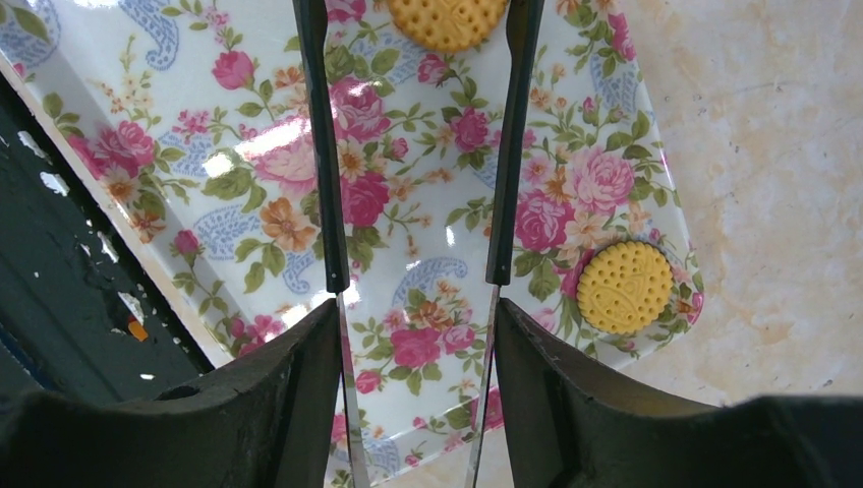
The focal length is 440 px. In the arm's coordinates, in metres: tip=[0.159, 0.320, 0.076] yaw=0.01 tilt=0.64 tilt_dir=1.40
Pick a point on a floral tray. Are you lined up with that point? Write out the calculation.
Floral tray: at (163, 78)
Where the gripper would land if it went straight down: (405, 260)
Error right in the picture ≈ -0.095 m
Error up in the picture ≈ 0.079 m
Picture right, in the arm's axes = (cos(yaw), sin(yaw)) = (cos(0.01), sin(0.01)) = (1.000, 0.010)
Picture up, in the arm's axes = (-sin(yaw), cos(yaw)) = (-0.010, 1.000)
Move = error right · picture right + error up · picture up = -0.095 · (1.000, 0.010) + 0.079 · (-0.010, 1.000) = (-0.096, 0.078) m
Target = tip + move = (0.159, 0.320) + (-0.096, 0.078) = (0.063, 0.398) m
Distance to move = √((-0.096)² + 0.078²) = 0.124 m
Lined up (within 0.02 m)? 0.124 ≥ 0.02, so no
